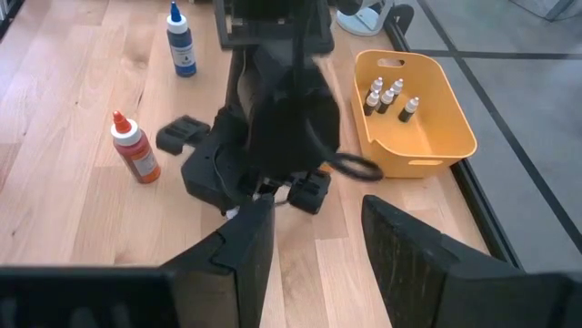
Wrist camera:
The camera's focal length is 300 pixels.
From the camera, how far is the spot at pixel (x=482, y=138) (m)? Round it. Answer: about 1.68 meters
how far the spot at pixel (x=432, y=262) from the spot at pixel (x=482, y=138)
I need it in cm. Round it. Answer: about 195 centimeters
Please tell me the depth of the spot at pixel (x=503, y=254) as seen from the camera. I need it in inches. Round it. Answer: about 15 inches
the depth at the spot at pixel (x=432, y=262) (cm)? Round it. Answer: about 6 centimeters
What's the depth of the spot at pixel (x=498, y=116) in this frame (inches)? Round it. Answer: about 71 inches
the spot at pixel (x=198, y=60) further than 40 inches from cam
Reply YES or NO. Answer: NO
